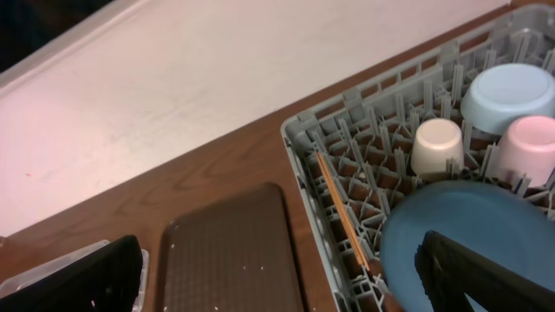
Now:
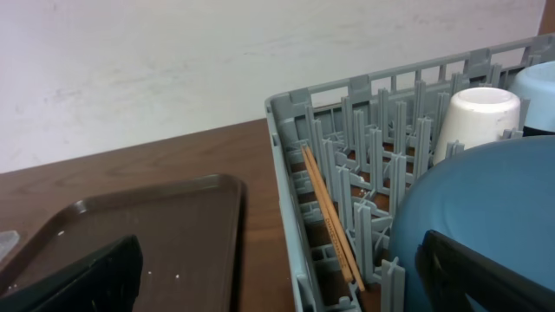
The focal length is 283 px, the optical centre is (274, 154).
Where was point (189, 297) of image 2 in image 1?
[273, 280]
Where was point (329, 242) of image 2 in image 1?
[347, 238]
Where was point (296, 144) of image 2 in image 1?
[310, 147]
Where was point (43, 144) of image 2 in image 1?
[114, 172]
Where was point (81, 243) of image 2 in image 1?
[190, 251]
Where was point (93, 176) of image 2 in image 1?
[164, 192]
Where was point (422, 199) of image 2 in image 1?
[391, 239]
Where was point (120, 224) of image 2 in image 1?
[208, 234]
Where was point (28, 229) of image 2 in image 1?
[147, 244]
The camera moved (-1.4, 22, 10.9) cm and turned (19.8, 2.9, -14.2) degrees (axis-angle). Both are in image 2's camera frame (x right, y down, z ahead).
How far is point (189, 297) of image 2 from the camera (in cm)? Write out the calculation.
In image 1: (273, 280)
Lens distortion: small
With the camera's turn undone = (273, 280) rotated by (-19.8, -2.9, 14.2) degrees = (203, 417)
Disparity in y = 417 − 297 = 120 px
Pixels from centre = 417 − 154 = 263 px
Depth = (focal length × move down − pixels from centre × move ahead) / disparity = (283 × 22 − 263 × 10.9) / 120 = (6226 − 2866.7) / 120 = 3359.3 / 120 = 28.0 cm
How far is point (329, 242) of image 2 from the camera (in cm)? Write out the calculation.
In image 1: (347, 238)
Lens distortion: small
With the camera's turn undone = (347, 238) rotated by (-19.8, -2.9, 14.2) degrees = (304, 377)
Disparity in y = 377 − 242 = 135 px
Pixels from centre = 377 − 154 = 223 px
Depth = (focal length × move down − pixels from centre × move ahead) / disparity = (283 × 22 − 223 × 10.9) / 135 = (6226 − 2430.7) / 135 = 3795.3 / 135 = 28.1 cm
